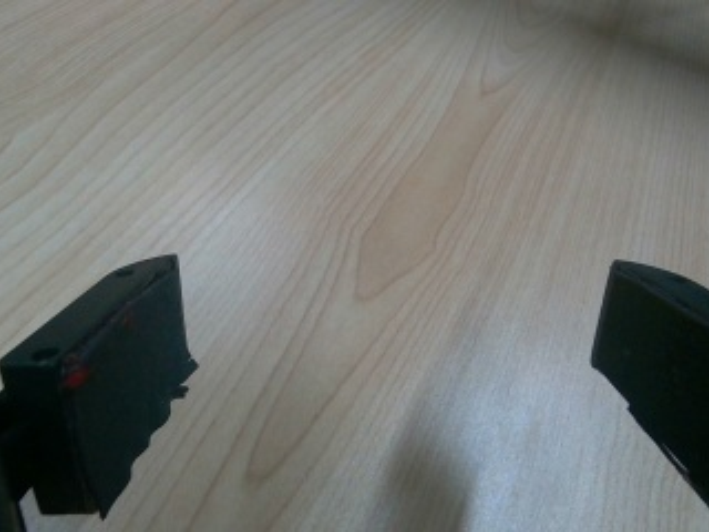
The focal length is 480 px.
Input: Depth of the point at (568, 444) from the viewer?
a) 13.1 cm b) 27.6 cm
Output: a
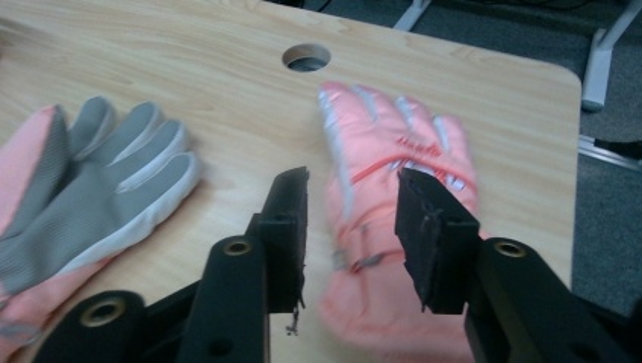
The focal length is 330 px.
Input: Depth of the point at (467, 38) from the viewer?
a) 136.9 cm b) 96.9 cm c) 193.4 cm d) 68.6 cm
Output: a
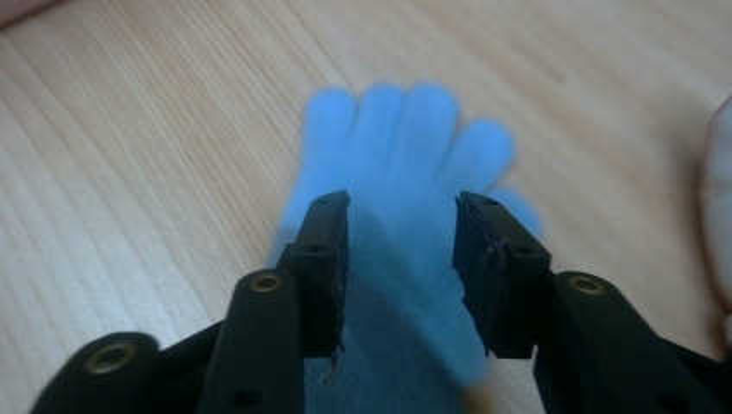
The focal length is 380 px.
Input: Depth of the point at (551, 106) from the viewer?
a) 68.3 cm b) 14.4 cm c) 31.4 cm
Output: b
